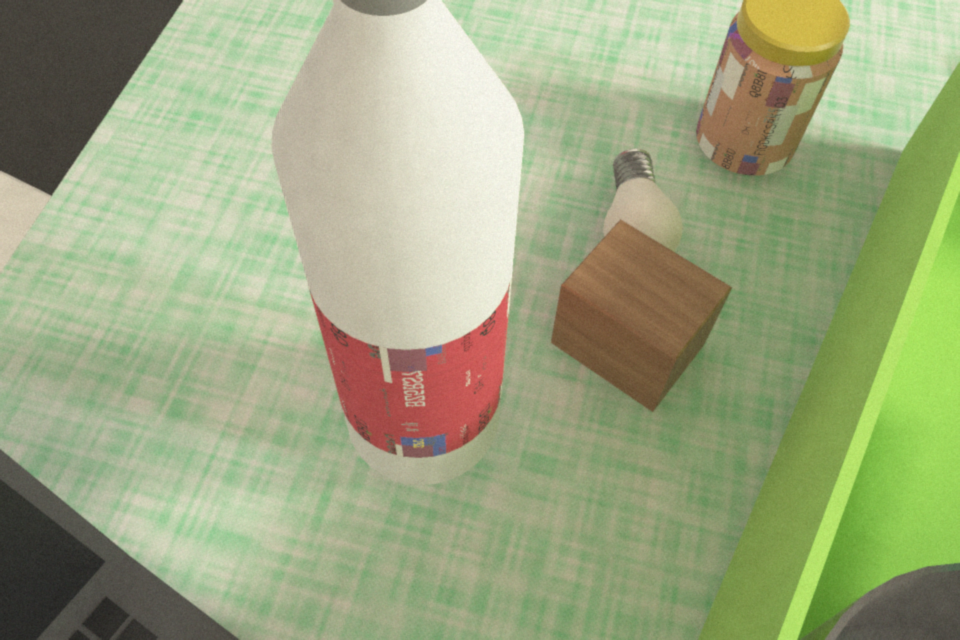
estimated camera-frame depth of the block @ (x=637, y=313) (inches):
18.3
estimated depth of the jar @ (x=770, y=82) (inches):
20.6
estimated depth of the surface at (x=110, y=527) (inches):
18.4
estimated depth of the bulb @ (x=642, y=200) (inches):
20.7
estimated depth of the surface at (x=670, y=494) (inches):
19.0
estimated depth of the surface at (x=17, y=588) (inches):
15.6
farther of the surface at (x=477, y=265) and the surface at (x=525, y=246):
surface at (x=525, y=246)
